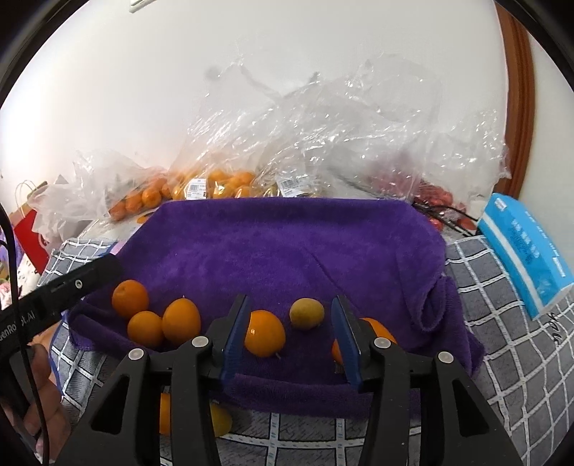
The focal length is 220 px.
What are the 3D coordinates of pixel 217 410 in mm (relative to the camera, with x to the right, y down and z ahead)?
(-45, 101, 101)

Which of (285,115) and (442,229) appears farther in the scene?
(285,115)

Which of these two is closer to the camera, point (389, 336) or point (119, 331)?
point (389, 336)

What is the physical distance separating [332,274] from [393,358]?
0.449ft

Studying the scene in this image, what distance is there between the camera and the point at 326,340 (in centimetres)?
15.2

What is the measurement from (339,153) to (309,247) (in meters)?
0.121

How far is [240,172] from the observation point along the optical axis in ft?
1.071

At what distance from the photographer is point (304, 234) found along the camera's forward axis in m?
0.251

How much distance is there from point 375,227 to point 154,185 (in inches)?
15.49

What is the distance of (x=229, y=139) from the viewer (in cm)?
31.2

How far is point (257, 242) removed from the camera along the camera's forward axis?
0.810ft

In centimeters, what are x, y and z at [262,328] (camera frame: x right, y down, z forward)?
(-1.8, 5.5, 13.5)

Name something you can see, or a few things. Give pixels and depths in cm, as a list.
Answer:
- plain white wall (143, 89): 29.6 cm
- small yellow-green fruit (307, 314): 15.2 cm
- purple terry towel (287, 251): 23.1 cm
- oval orange fruit (264, 338): 13.2 cm

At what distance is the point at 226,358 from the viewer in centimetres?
7.0

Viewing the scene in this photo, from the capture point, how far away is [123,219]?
0.331 m

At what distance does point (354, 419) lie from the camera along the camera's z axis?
4.12 inches

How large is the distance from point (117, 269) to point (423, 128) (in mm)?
308

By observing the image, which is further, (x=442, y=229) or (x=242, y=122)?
(x=242, y=122)
